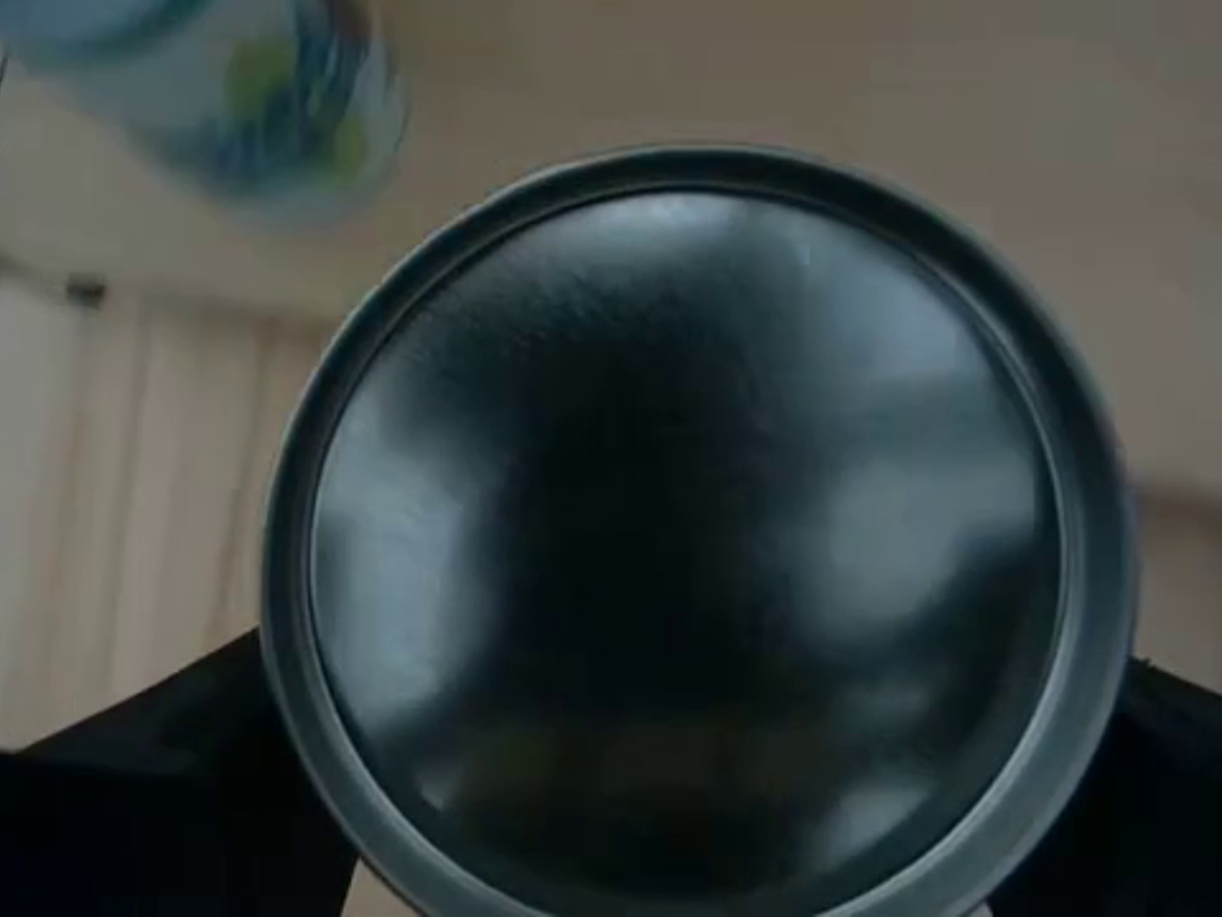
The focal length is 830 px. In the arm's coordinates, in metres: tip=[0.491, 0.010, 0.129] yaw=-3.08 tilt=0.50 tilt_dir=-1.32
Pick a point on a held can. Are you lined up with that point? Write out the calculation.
Held can: at (688, 533)
Going straight down, the gripper lands at: (667, 611)
Offset right in the picture ≈ 0.002 m
Offset up in the picture ≈ 0.008 m
Picture right, in the arm's axes = (cos(yaw), sin(yaw)) = (cos(-3.08), sin(-3.08)) = (-0.998, -0.062)
Picture up, in the arm's axes = (-sin(yaw), cos(yaw)) = (0.062, -0.998)
Move = offset right × picture right + offset up × picture up = 0.002 × (-0.998, -0.062) + 0.008 × (0.062, -0.998) = (-0.002, -0.008) m
New position = tip + move = (0.491, 0.010) + (-0.002, -0.008) = (0.489, 0.002) m
Length of the move = √((-0.002)² + (-0.008)²) = 0.008 m
Lined up (within 0.02 m)? 0.008 < 0.02, so yes
